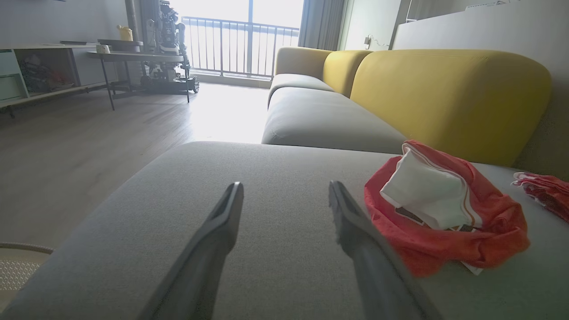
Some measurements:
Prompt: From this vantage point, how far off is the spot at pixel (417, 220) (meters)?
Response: 0.295 m

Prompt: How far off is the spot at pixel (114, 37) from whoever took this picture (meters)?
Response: 2.730 m

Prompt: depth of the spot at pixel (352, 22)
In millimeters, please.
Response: 2775 mm

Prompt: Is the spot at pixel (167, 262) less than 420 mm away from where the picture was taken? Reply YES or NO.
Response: YES

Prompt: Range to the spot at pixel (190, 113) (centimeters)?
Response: 206.3 cm

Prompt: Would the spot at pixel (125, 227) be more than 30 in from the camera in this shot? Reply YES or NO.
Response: NO

